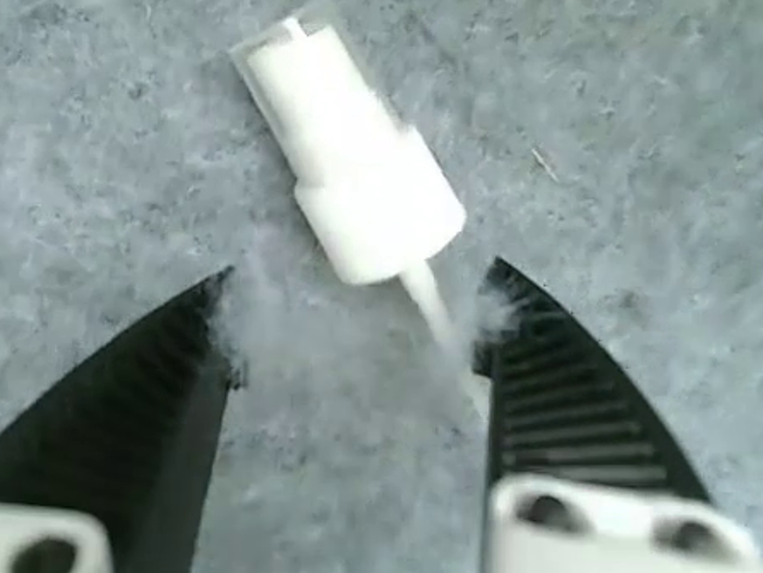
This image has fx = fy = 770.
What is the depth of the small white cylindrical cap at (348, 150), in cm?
12.2
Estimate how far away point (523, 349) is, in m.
0.104
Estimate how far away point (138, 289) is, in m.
0.134
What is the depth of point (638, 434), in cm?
8.5
